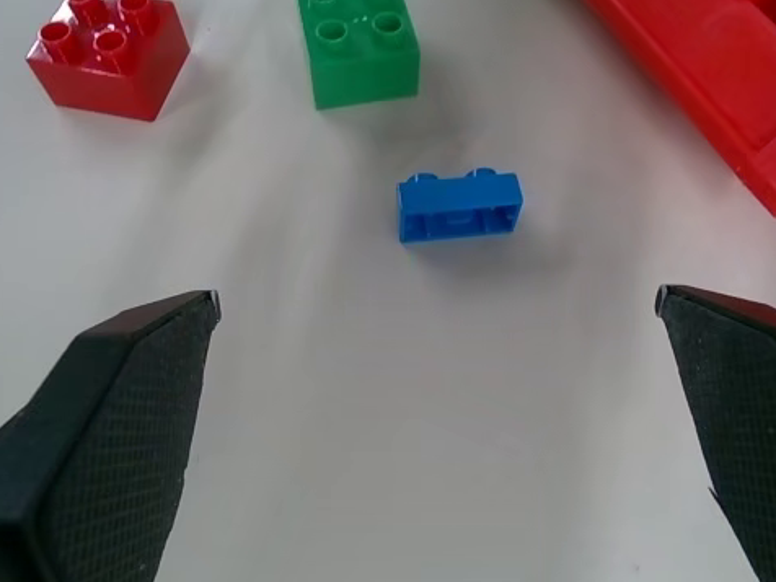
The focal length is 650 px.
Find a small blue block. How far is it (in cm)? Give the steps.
Pixel: (460, 204)
Edges: (397, 210), (523, 199)
Span in the image = √((523 - 397)² + (210 - 199)²) = 126 px
True span ≈ 3.3 cm
Depth = focal length × true span / span in the image = 650 × 3.3 / 126 = 17.0 cm
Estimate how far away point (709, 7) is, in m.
0.17
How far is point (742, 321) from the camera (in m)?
0.08
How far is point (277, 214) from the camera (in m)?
0.18
